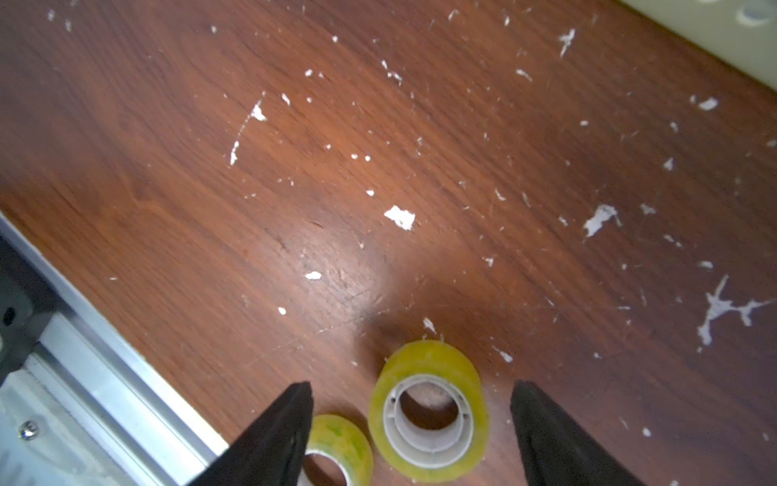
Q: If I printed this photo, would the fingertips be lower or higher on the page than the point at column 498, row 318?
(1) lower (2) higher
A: 1
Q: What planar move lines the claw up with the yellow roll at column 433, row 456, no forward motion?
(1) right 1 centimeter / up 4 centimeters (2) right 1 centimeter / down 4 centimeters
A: 2
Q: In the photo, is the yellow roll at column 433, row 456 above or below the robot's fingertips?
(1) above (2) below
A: 2
